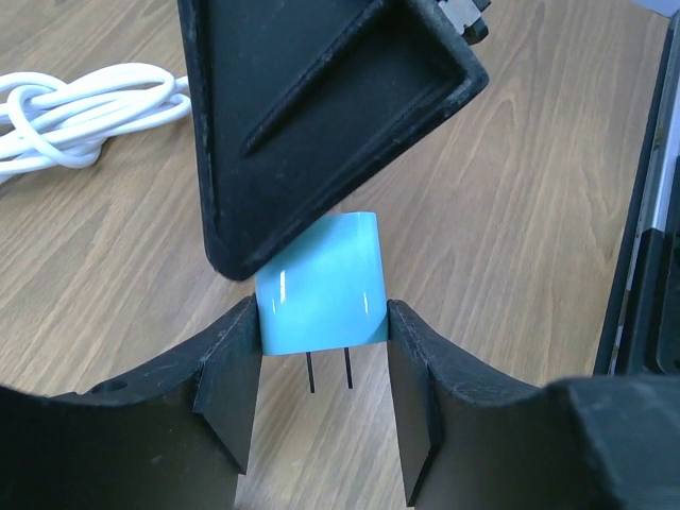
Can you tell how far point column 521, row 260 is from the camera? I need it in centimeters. 28.4 cm
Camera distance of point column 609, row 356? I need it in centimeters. 26.8 cm
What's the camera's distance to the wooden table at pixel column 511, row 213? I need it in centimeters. 29.7 cm
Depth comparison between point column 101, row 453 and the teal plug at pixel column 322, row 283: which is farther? The teal plug at pixel column 322, row 283
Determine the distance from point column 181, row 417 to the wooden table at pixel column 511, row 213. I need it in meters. 0.278 m
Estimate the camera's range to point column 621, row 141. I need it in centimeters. 33.8 cm
